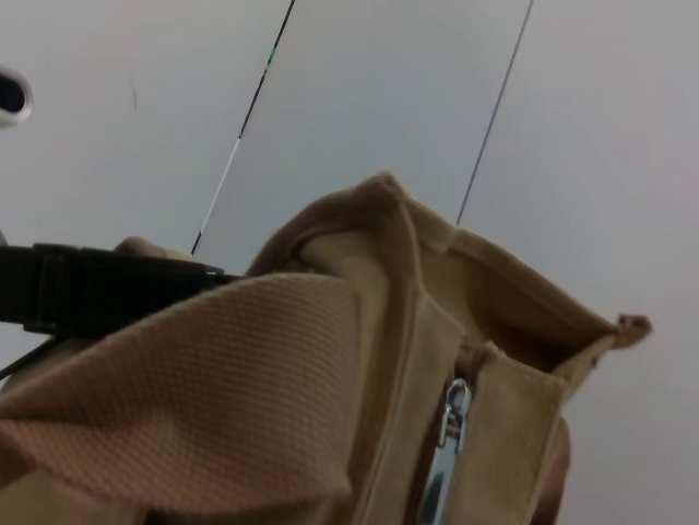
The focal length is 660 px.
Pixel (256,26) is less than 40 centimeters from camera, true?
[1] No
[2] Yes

[1] No

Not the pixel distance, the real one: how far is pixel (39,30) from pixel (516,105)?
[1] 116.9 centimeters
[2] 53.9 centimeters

[2] 53.9 centimeters

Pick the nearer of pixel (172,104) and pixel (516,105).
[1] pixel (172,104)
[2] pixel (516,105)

[2] pixel (516,105)

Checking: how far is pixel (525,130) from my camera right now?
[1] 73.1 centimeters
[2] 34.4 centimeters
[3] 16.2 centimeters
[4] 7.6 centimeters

[1] 73.1 centimeters

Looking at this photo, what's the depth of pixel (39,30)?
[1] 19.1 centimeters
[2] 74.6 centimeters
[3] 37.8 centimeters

[2] 74.6 centimeters

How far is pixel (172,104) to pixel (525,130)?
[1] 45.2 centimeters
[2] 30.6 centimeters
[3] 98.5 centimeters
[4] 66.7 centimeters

[1] 45.2 centimeters

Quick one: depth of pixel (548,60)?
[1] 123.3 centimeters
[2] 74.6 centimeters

[2] 74.6 centimeters

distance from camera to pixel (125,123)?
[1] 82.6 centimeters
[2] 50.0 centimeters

[1] 82.6 centimeters

